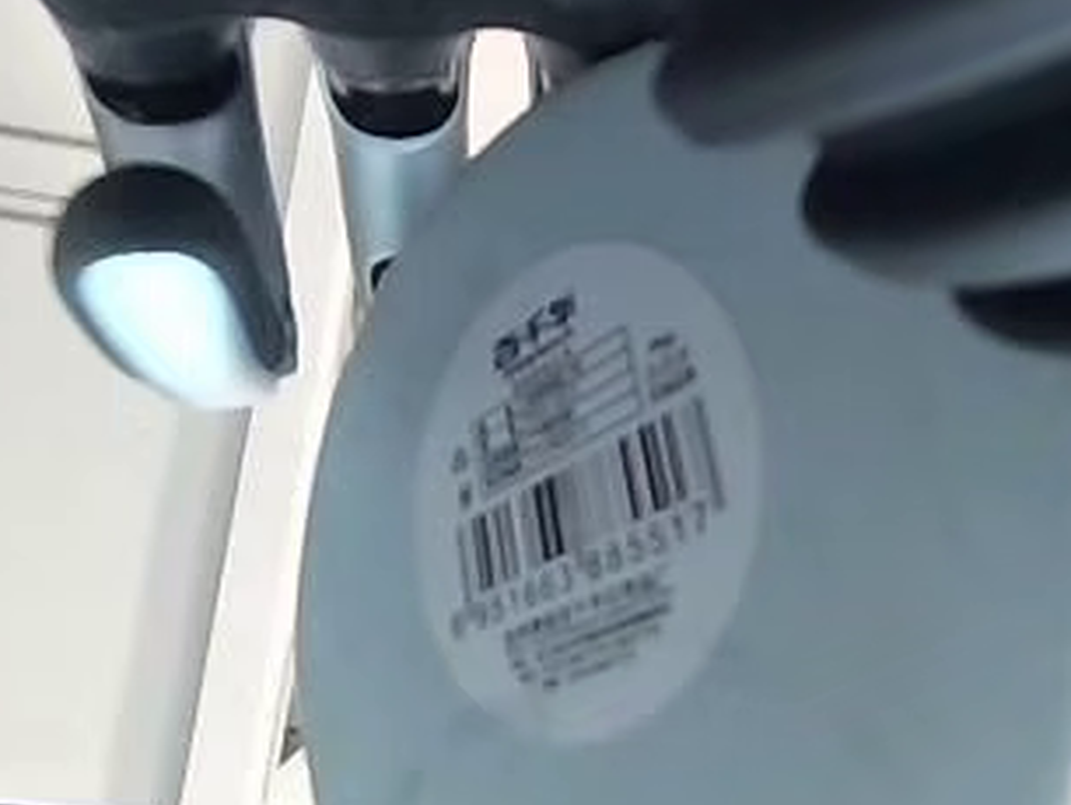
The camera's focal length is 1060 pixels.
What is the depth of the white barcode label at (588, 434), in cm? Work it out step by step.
Actual size ≈ 4.3 cm
Edges: (588, 246), (588, 740)
Size in pixels = 740 - 246 = 494 px
Distance from the camera = focal length · actual size / size in pixels = 1060 · 4.3 / 494 = 9.2 cm
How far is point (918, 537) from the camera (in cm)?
7.0
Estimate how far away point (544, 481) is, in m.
0.10
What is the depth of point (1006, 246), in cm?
5.9
